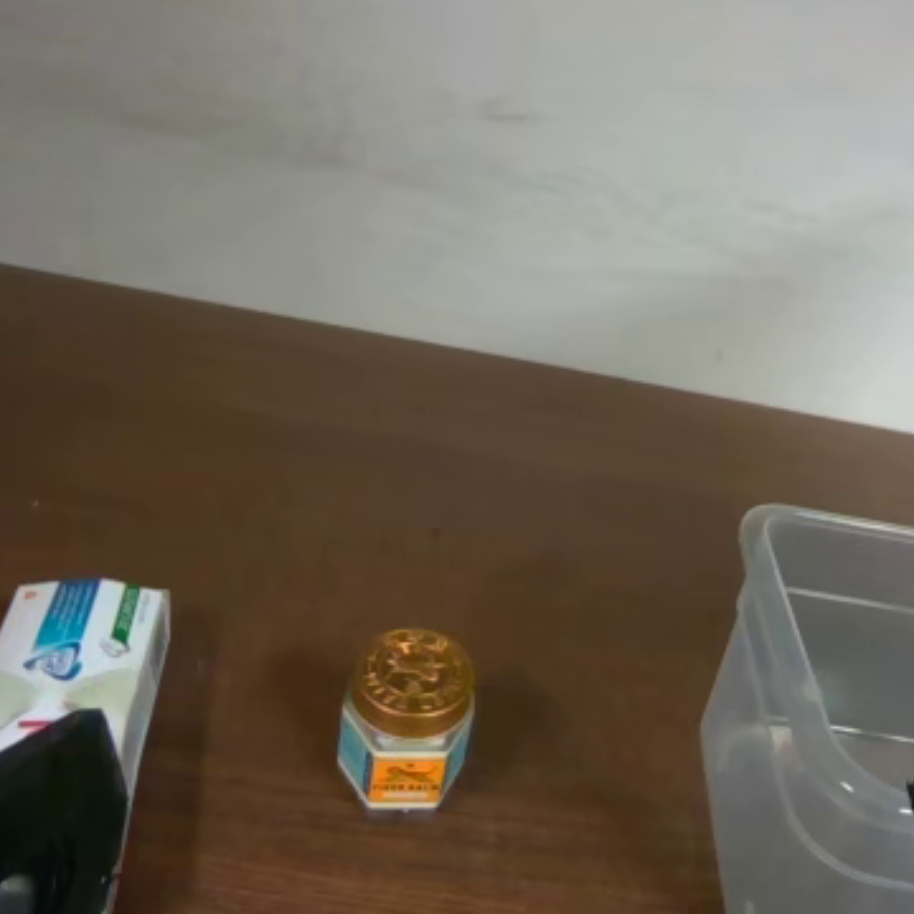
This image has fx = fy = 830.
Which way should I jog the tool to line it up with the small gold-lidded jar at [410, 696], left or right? left
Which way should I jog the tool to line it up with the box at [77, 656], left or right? left
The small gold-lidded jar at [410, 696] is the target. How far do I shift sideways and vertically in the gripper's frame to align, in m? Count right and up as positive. -0.037, -0.106
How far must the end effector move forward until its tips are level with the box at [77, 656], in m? 0.141
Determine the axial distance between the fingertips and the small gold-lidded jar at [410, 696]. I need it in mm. 126
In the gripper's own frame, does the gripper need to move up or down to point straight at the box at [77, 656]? down
